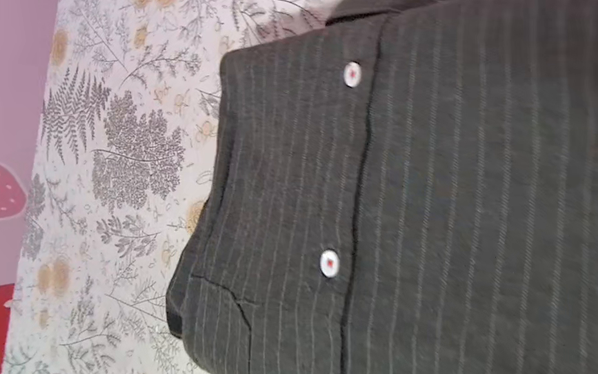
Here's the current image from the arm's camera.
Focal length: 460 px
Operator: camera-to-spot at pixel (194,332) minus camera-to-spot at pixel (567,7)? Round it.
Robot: About 18cm
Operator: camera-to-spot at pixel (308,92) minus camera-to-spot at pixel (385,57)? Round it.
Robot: About 5cm
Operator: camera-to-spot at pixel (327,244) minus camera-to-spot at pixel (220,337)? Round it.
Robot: About -6cm
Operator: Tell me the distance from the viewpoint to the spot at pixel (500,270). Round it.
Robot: About 18cm
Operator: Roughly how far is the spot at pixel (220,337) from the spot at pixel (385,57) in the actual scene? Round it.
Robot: About 19cm
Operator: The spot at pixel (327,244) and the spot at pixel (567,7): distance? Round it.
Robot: About 16cm
